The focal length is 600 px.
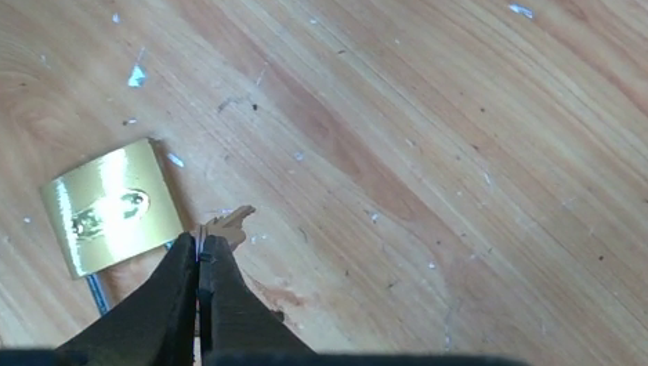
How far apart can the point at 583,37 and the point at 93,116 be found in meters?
0.204

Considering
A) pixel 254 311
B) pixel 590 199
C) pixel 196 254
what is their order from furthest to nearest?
1. pixel 590 199
2. pixel 196 254
3. pixel 254 311

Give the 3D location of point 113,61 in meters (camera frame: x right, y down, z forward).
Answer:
(-0.095, -0.055, 0.257)

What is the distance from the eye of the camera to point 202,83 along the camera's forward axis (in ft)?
0.834

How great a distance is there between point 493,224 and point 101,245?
0.525ft

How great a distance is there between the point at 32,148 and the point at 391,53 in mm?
167

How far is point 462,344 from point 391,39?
125mm

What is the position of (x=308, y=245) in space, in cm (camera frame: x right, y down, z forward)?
(-0.7, 2.6, 25.2)

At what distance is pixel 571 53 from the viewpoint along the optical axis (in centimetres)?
24.3

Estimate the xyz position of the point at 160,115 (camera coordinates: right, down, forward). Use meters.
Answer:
(-0.072, -0.030, 0.256)

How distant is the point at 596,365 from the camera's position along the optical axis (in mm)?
245

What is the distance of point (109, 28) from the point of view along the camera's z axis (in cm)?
25.7

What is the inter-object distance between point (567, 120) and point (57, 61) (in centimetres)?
21.8

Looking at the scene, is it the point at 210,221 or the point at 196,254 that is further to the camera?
the point at 210,221

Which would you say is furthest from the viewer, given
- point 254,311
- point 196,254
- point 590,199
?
point 590,199

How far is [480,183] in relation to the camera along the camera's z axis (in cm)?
24.6

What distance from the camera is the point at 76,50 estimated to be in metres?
0.258

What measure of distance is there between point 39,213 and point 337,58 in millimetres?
153

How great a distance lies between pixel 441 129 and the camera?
0.811ft

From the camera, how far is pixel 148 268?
25.8cm

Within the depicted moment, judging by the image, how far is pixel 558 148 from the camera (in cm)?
24.4

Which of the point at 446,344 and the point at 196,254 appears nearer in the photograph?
the point at 196,254

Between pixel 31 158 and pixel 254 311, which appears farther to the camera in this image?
pixel 31 158
